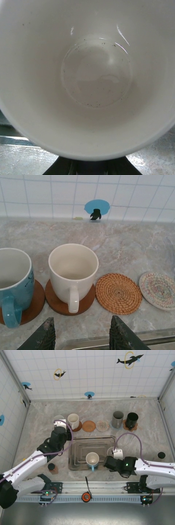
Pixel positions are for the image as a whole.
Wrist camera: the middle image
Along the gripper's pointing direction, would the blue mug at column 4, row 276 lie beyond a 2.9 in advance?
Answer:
Yes.
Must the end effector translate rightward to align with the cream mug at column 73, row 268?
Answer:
No.
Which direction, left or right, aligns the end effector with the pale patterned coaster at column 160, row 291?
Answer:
right
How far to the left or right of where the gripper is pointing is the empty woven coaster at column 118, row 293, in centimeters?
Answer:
right: 8.5
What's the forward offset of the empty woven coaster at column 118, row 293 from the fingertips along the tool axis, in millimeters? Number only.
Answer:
221
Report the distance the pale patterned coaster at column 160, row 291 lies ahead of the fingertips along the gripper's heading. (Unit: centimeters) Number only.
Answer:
23.4
